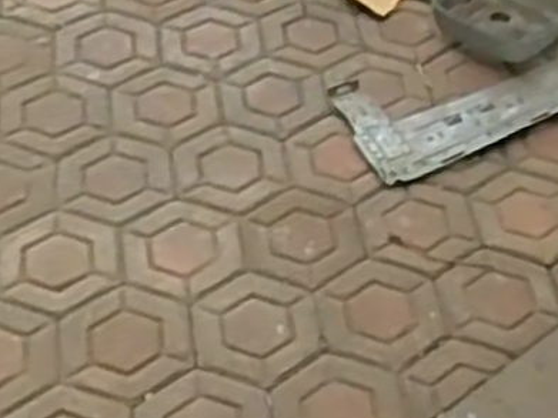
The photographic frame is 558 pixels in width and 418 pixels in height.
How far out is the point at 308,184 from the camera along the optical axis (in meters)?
2.009

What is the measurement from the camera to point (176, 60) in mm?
2217

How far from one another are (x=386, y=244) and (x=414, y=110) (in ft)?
1.103

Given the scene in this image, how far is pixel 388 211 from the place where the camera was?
1.969 meters

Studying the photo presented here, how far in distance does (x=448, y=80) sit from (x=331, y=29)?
26.1cm

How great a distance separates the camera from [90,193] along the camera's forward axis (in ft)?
6.485

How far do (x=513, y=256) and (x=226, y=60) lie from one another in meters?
0.695

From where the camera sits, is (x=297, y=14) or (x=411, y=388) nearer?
(x=411, y=388)

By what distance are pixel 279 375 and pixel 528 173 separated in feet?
2.117

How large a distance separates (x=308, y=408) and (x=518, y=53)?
897mm

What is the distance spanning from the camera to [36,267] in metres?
1.875

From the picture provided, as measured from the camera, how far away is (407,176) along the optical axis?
2.032m

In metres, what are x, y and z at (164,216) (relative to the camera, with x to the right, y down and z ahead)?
(-0.193, 0.012, 1.947)

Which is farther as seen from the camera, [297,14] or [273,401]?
[297,14]

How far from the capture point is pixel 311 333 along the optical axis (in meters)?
1.802

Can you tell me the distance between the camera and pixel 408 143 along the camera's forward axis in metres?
2.071

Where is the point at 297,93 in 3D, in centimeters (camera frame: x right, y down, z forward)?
(3.7, -22.1, 213.9)

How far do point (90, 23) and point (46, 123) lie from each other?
288mm

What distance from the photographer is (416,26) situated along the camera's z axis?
2296mm

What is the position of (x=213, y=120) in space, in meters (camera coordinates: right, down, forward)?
(-0.120, -0.165, 2.098)
